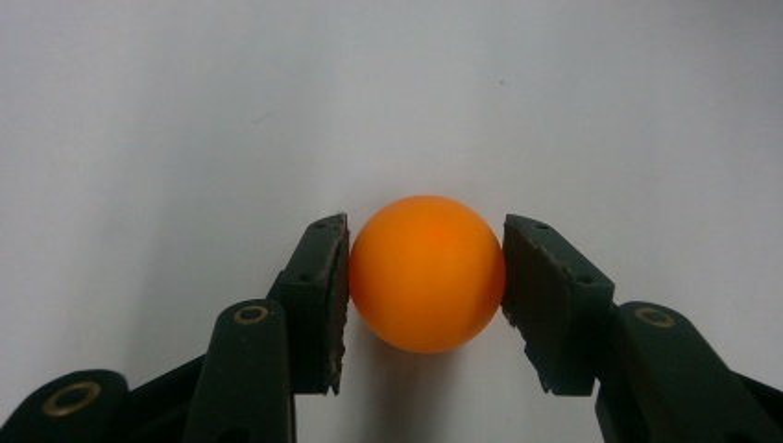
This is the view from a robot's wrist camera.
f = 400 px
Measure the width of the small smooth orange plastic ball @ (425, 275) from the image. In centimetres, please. Approximately 3.4cm.
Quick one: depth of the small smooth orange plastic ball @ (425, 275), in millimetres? Looks like 76mm.
